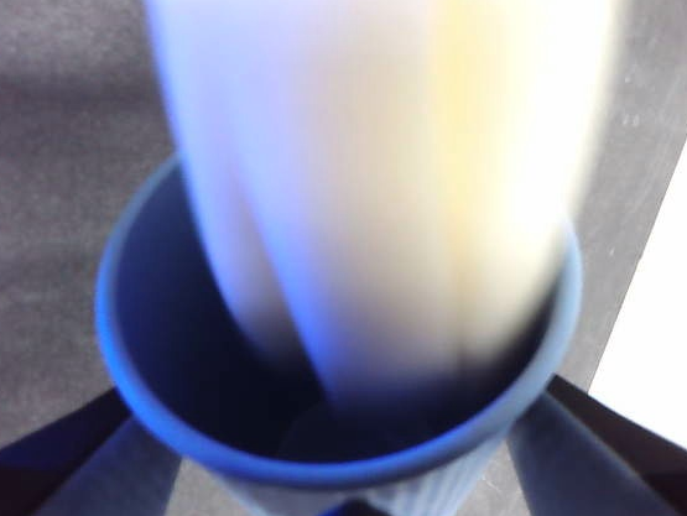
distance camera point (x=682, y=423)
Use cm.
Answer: approximately 66.8 cm
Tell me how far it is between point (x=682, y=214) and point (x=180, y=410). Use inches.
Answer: approximately 27.3 in
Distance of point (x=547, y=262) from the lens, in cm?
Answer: approximately 9.0 cm
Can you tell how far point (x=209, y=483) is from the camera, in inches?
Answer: approximately 10.1 in
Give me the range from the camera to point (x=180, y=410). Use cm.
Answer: approximately 9.3 cm
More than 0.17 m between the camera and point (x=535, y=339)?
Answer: no
